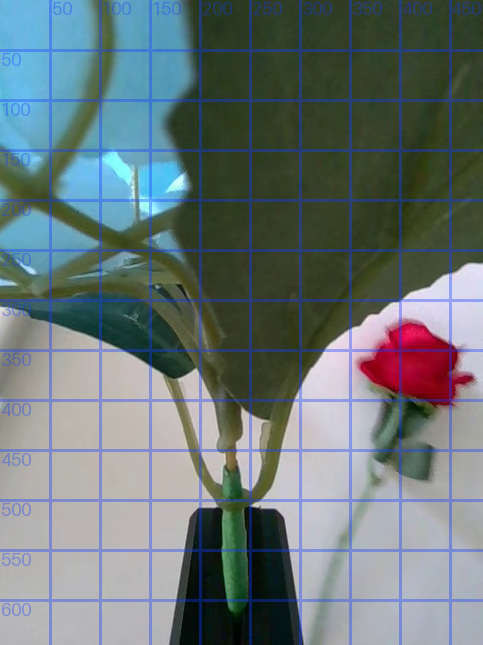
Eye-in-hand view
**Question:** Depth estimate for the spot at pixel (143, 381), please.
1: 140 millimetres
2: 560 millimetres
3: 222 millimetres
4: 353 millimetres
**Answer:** 4

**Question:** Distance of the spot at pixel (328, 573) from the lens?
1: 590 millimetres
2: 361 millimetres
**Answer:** 2

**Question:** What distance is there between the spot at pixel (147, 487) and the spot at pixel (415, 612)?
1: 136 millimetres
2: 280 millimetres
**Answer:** 2

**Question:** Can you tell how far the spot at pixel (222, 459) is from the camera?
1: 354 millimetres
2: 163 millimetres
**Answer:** 1

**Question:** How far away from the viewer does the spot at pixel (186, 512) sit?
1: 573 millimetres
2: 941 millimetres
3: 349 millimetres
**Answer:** 3

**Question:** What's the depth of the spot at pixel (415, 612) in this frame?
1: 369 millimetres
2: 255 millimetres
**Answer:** 1

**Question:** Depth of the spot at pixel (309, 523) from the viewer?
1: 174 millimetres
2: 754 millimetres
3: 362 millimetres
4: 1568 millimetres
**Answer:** 3

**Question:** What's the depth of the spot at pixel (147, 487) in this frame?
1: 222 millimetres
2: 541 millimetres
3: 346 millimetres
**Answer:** 3

